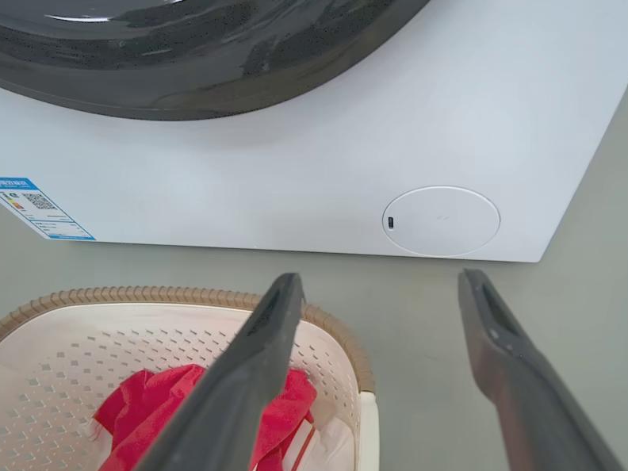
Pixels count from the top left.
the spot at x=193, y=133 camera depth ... 32.6 cm.
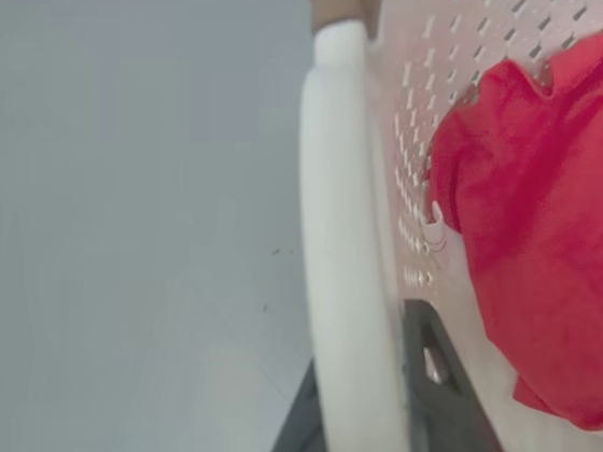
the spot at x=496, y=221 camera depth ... 19.9 cm.
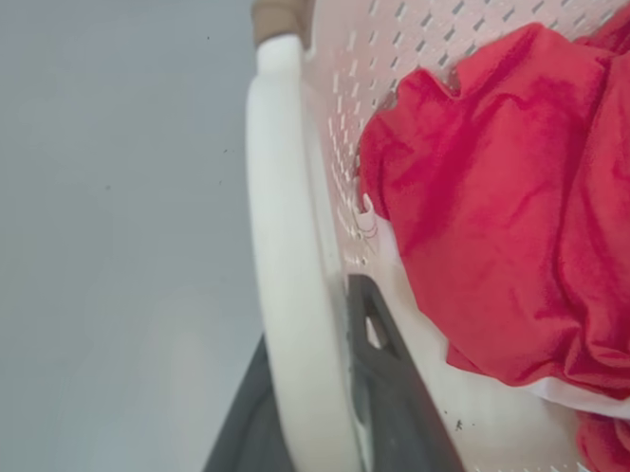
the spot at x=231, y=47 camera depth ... 23.8 cm.
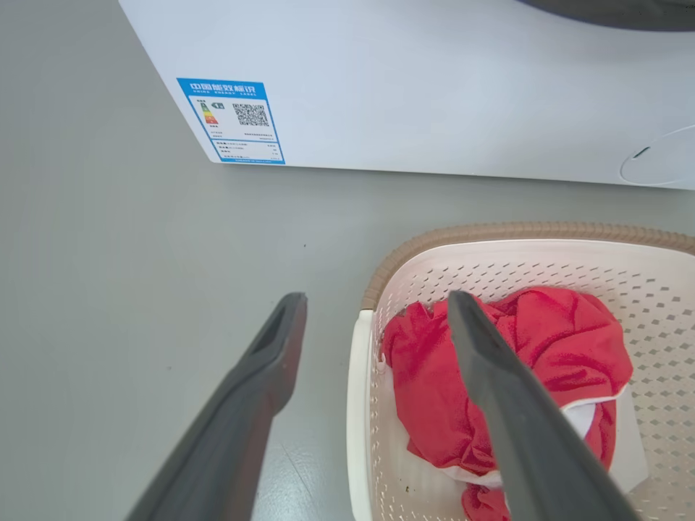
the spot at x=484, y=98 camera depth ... 28.2 cm.
